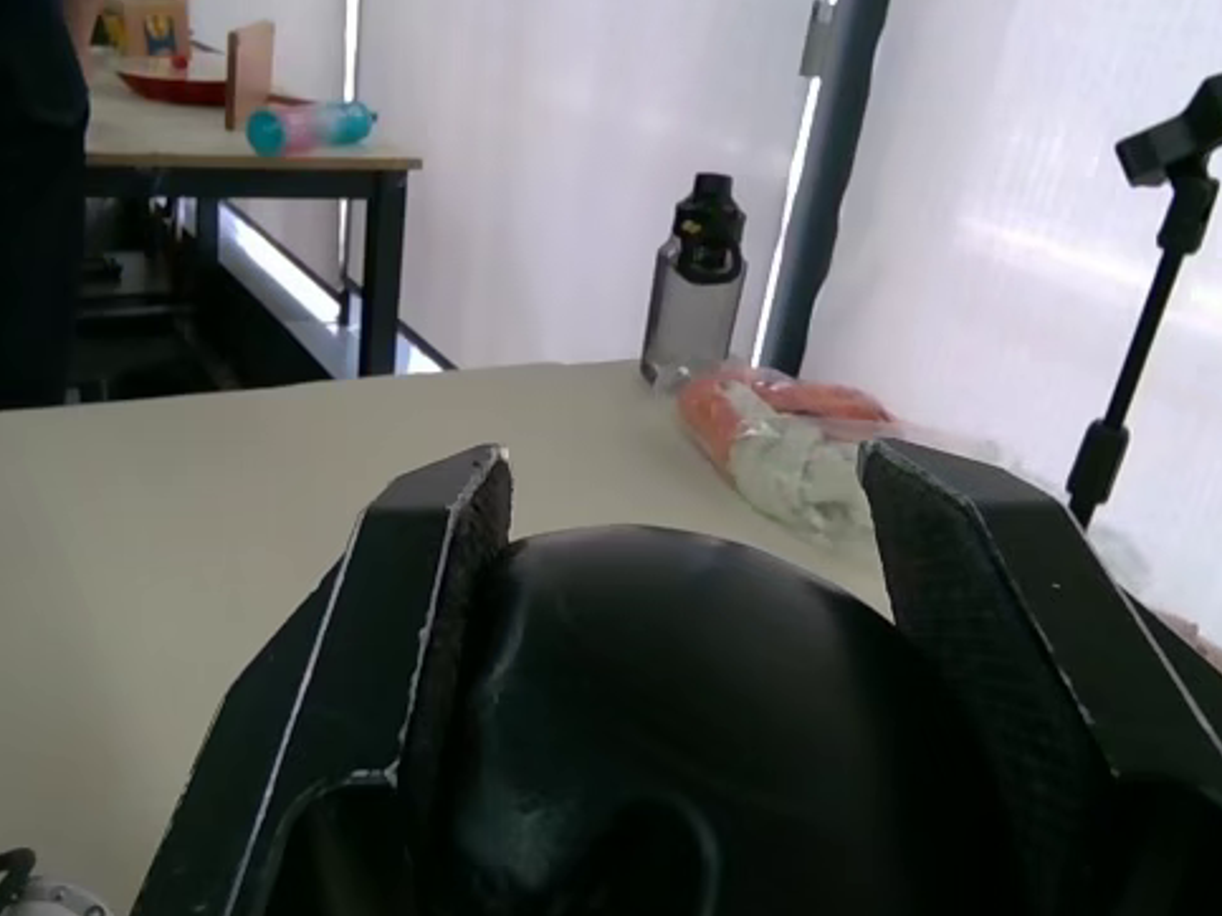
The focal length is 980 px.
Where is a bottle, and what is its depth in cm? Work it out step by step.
Location: (699, 274)
Edges: (686, 363), (713, 175)
Size in the image = √((713 − 686)² + (363 − 175)²) = 190 px
Real size ≈ 18.4 cm
Distance = focal length × real size / size in the image = 980 × 18.4 / 190 = 94.9 cm
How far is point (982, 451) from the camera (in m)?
0.75
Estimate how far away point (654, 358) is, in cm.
99.1
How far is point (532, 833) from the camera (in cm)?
6.1
